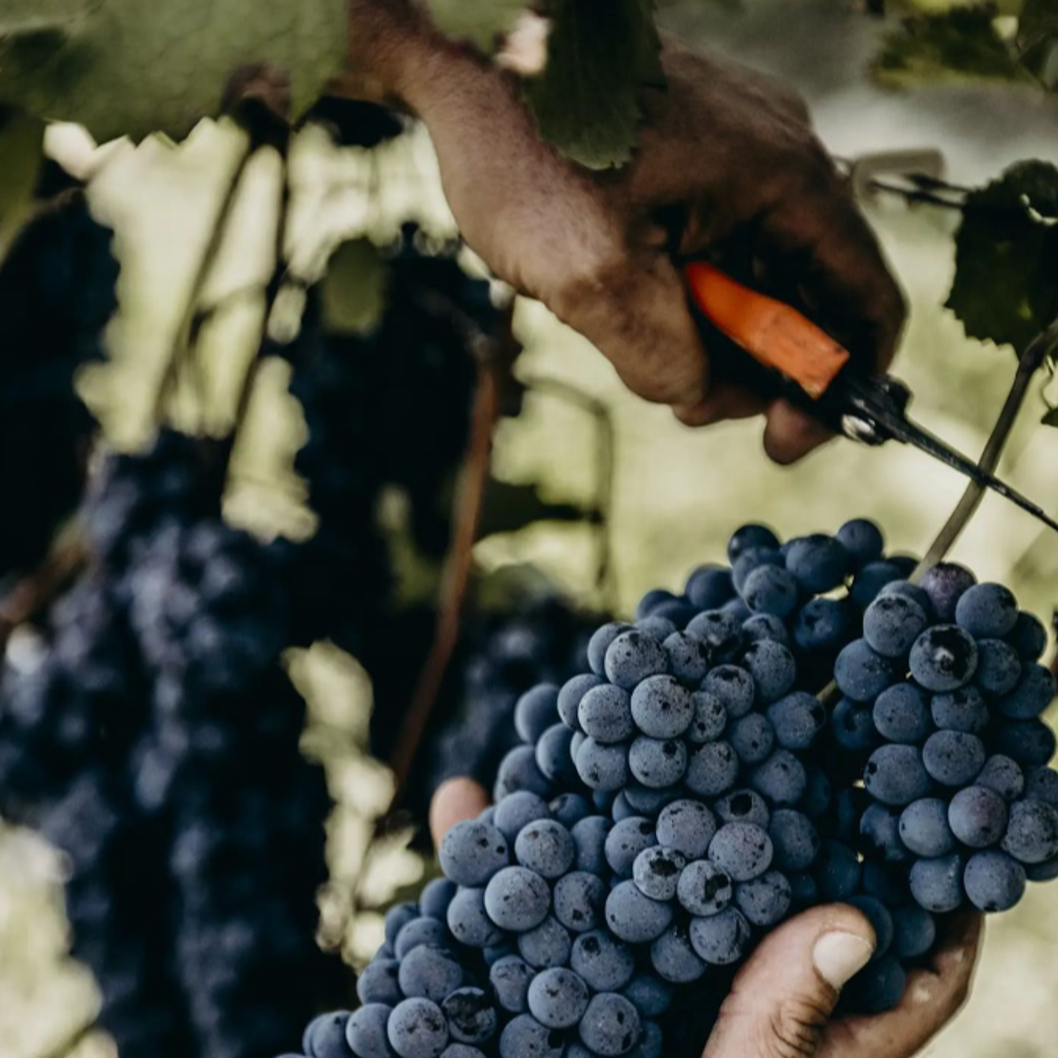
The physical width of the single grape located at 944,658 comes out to 1.4 centimeters.
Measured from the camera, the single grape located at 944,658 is 41.7 centimeters away.
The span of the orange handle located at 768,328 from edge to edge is 1.5 centimeters.
